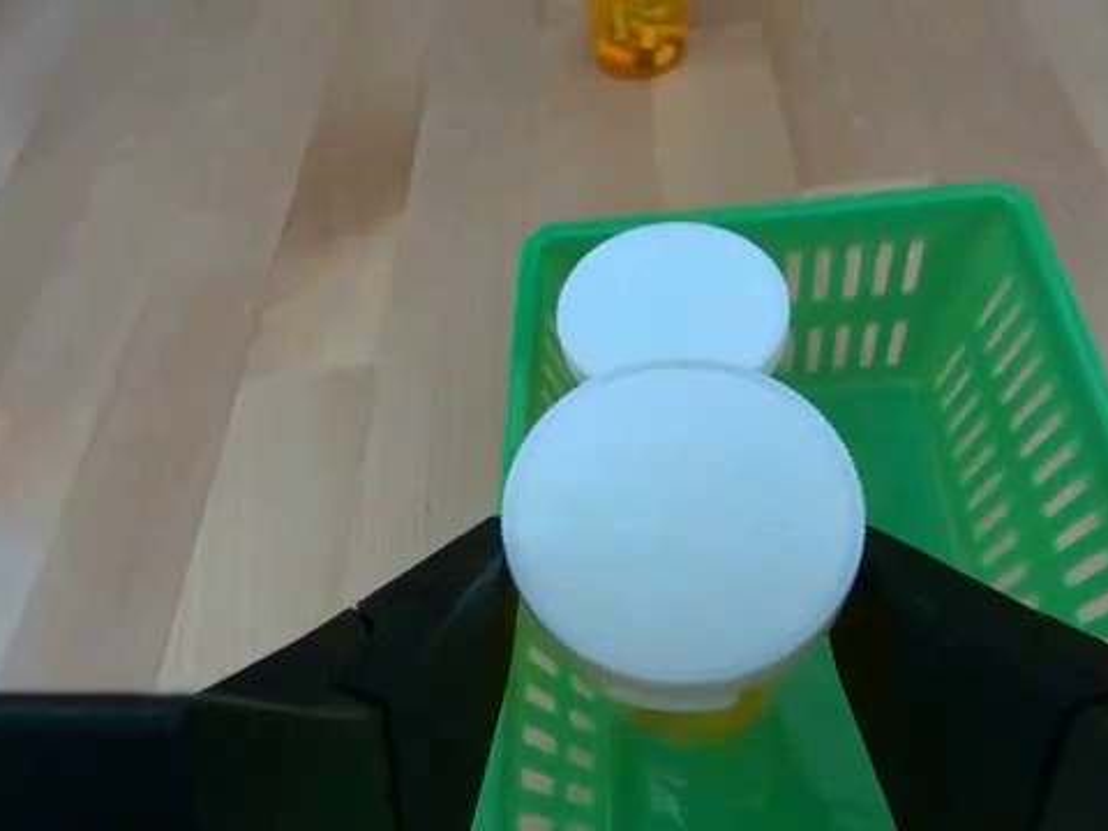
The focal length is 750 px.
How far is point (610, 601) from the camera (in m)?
0.091
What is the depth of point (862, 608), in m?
0.088
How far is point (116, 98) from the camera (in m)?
0.343
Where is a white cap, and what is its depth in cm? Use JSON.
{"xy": [682, 511], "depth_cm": 9.5}
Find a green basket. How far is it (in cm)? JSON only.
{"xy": [942, 361], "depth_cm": 19.1}
